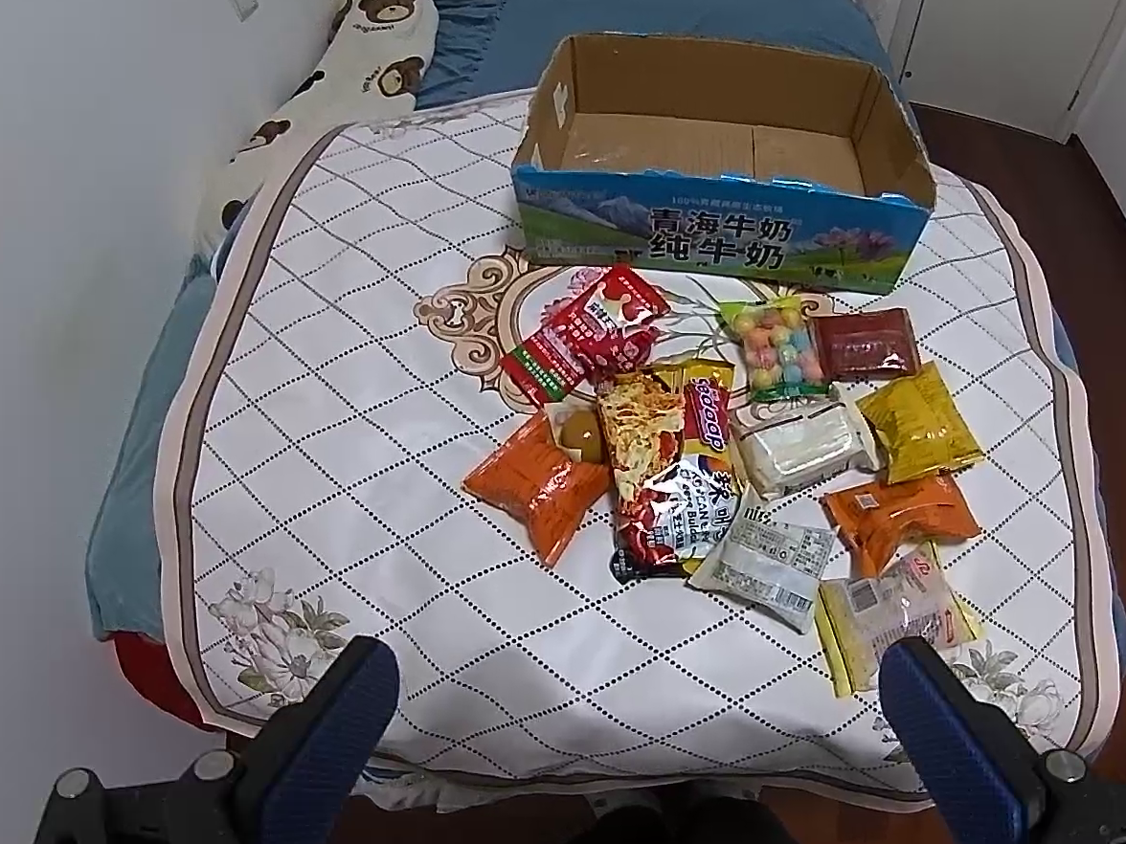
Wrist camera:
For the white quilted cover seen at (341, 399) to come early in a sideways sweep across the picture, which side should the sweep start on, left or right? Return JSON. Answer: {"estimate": "left"}
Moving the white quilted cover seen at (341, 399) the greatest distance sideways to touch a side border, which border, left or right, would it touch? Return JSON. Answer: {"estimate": "right"}
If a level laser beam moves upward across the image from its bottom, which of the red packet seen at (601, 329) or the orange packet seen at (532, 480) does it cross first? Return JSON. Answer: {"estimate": "the orange packet"}
